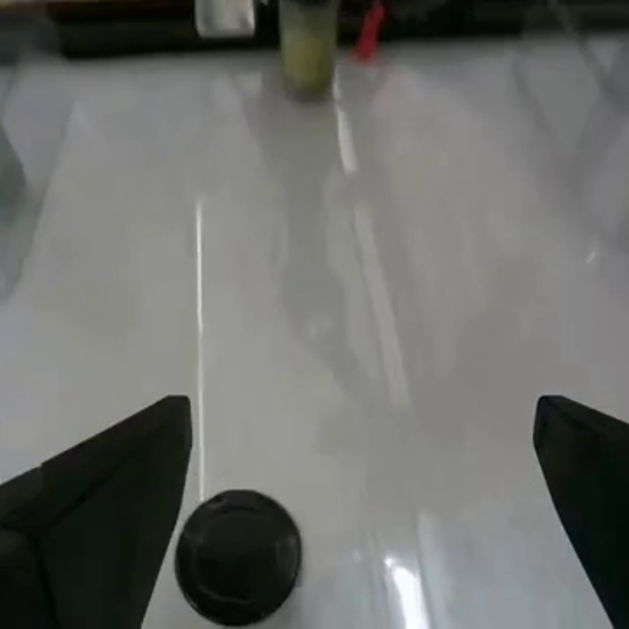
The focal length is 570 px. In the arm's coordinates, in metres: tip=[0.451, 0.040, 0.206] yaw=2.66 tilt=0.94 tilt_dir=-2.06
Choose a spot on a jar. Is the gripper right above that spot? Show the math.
Jar: pixel (236, 558)
Where the gripper would land: (330, 588)
Gap right in the picture ≈ -0.035 m
Gap up in the picture ≈ -0.006 m, after correcting for the viewing angle (in raw pixels, the point is above the landing spot)
Picture right, in the arm's axes = (cos(yaw), sin(yaw)) = (cos(2.66), sin(2.66)) = (-0.886, 0.463)
Picture up, in the arm's axes = (-sin(yaw), cos(yaw)) = (-0.463, -0.886)
Move = gap right × picture right + gap up × picture up = -0.035 × (-0.886, 0.463) + (-0.006) × (-0.463, -0.886) = (0.034, -0.011) m
New position = tip + move = (0.451, 0.040) + (0.034, -0.011) = (0.485, 0.029) m
Length of the move = √(0.034² + (-0.011)²) = 0.036 m
Lined up (within 0.02 m)? 0.036 ≥ 0.02, so no
